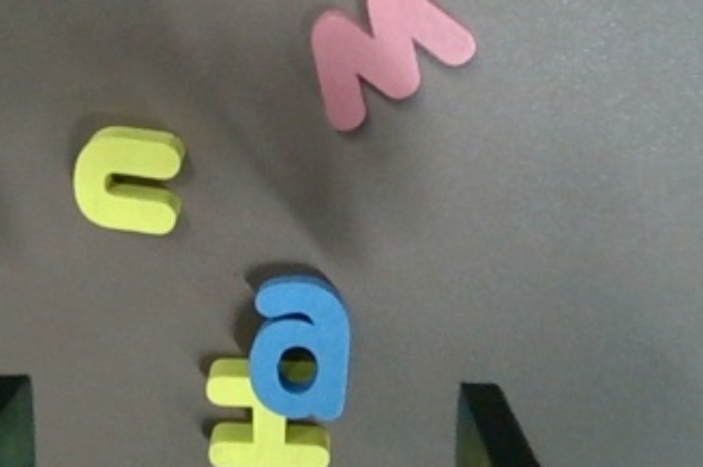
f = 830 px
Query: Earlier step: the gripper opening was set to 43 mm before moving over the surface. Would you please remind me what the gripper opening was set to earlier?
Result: 43 mm
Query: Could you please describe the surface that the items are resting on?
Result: They are resting on a plain, smooth grey surface.
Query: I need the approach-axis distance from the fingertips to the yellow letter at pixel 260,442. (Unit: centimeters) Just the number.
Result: 4.7
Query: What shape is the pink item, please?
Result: Like a letter M or W
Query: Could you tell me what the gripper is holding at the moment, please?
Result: Nothing
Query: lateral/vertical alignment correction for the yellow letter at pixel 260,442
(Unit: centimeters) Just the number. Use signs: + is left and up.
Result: [+0.0, -2.6]
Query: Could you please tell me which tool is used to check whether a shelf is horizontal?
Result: A spirit level
